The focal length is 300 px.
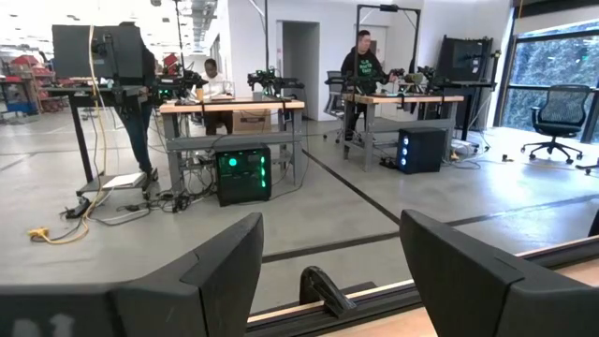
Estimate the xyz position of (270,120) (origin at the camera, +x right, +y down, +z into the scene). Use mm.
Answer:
(-311, -503, 2982)

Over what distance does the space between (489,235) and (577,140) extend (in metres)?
3.55

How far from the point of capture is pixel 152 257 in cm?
192.2

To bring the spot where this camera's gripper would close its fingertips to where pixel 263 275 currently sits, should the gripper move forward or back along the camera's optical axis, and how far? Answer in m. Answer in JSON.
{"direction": "forward", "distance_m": 1.645}

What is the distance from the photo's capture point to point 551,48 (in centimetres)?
444.7

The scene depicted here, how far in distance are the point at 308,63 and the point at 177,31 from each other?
2.60 metres

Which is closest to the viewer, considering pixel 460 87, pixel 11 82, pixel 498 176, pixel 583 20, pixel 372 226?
pixel 372 226

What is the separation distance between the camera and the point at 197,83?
2757mm

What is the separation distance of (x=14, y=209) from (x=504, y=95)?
21.409 feet

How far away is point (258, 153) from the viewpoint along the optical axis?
8.677ft

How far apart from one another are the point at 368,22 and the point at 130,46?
4.28 metres

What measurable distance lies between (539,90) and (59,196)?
632.5cm

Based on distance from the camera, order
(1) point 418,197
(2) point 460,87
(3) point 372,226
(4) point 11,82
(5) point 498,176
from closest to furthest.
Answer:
(3) point 372,226 → (1) point 418,197 → (5) point 498,176 → (2) point 460,87 → (4) point 11,82

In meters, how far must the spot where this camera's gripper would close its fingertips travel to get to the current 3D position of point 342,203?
2.58

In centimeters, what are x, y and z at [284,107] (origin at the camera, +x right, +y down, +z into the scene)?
(-14.7, -53.7, 253.6)

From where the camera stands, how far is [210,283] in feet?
0.20

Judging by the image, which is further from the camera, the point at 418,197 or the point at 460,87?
the point at 460,87

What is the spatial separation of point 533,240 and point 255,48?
453.9cm

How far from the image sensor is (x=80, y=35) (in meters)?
2.45

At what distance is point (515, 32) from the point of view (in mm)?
4846

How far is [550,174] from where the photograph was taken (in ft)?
11.00

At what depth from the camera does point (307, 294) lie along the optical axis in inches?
13.94

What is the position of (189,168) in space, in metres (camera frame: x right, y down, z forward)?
(-1.024, -0.032, 2.741)

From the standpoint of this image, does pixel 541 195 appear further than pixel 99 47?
Yes

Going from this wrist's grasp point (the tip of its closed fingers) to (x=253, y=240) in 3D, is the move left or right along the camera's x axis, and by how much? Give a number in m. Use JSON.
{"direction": "left", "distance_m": 0.025}

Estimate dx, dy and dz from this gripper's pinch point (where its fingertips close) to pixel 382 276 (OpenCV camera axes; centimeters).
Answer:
(44.5, 58.2, 161.9)

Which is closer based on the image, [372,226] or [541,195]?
[372,226]
